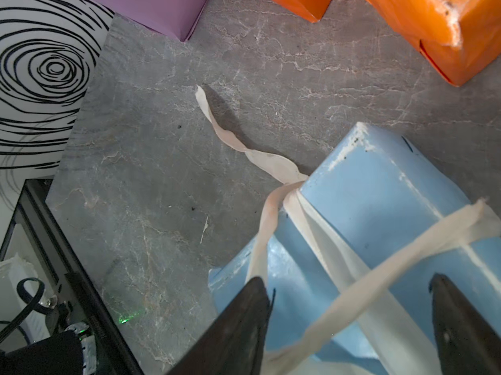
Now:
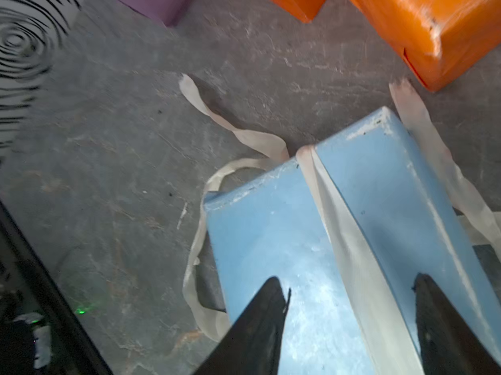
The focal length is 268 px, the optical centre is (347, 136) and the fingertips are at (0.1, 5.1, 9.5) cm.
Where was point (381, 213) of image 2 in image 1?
[387, 243]
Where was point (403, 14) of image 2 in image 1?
[413, 0]
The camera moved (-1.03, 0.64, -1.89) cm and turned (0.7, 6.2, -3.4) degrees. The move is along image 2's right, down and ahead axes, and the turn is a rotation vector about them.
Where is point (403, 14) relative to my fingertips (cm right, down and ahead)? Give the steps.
Match in image 1: (413, 0)
Lens distortion: small
Without the rotation = (413, 0) rotated by (-0.7, -6.2, 3.4) degrees = (390, 10)
Disparity in x = 390 − 403 = -13 px
Pixels from centre = 390 − 347 = 43 px
Depth = (focal length × move right − pixels from centre × move ahead) ÷ disparity = (268 × (-1.03) − 43 × (-1.89)) ÷ (-13) = (-276.04 − (-81.27)) ÷ (-13) = -194.77 ÷ (-13) = 15.0 cm
Right of the camera ≈ 3.1 cm
Down from the camera ≈ -6.3 cm
Offset = (right, down, depth) − fingertips = (3.1, -6.3, 15.0) − (0.1, 5.1, 9.5) = (3.0, -11.4, 5.5) cm
Between the fingers? no
